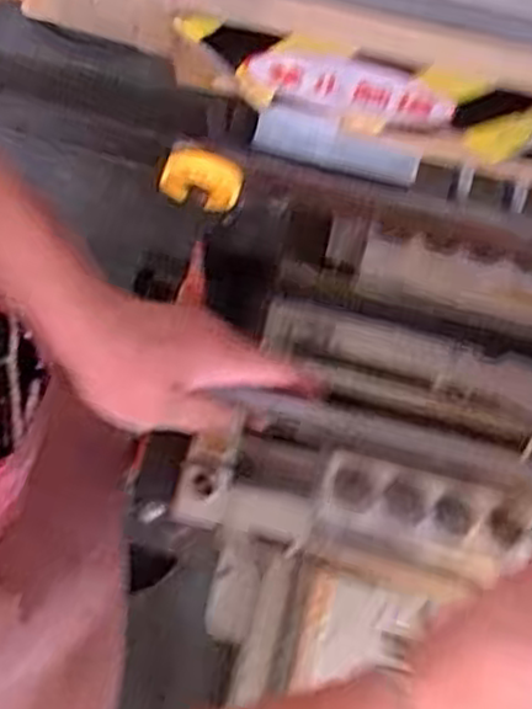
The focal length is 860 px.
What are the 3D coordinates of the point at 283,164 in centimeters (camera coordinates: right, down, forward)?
(1.1, -11.5, 50.5)

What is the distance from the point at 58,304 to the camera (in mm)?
443

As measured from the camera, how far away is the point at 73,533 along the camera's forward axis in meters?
0.72

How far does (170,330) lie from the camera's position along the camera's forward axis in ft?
1.51

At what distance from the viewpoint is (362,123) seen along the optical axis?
45.3 cm

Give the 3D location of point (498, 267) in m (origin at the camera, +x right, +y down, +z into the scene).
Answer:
(0.166, -0.065, 0.627)

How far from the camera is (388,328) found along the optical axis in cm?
95.9

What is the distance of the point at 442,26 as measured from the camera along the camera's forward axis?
37.3cm

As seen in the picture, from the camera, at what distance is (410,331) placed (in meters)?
0.96

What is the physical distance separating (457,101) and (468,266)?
0.24m

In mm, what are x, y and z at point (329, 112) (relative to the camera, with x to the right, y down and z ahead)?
(34, -128, 441)

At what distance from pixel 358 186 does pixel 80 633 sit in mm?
430

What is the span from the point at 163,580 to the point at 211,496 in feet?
2.79

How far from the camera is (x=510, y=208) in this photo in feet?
1.67

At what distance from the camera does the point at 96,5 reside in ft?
2.41

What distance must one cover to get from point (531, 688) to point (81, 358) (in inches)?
9.66
